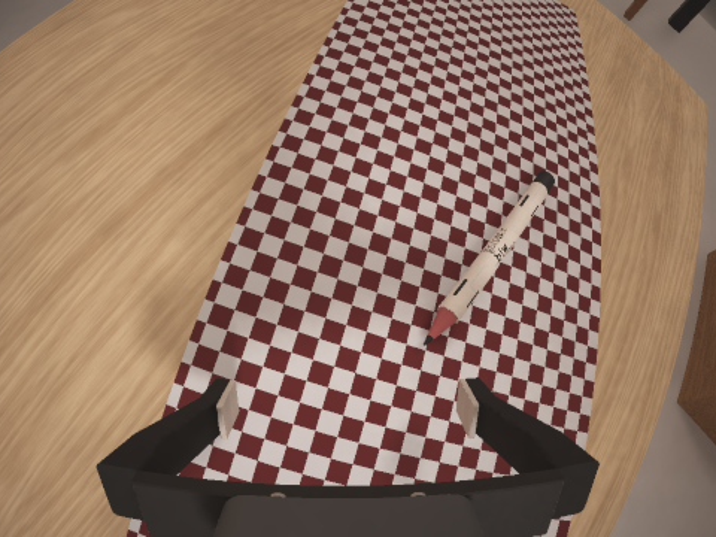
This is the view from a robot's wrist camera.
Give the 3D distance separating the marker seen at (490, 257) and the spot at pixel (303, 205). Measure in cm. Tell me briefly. Around 10 cm.
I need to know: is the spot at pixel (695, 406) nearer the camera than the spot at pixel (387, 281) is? no
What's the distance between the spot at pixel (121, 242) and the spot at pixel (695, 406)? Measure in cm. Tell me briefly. ~151 cm
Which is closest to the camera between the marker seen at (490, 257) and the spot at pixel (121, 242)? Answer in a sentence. The spot at pixel (121, 242) is closer to the camera.
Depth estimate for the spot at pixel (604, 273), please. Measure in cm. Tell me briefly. Estimated at 25 cm.
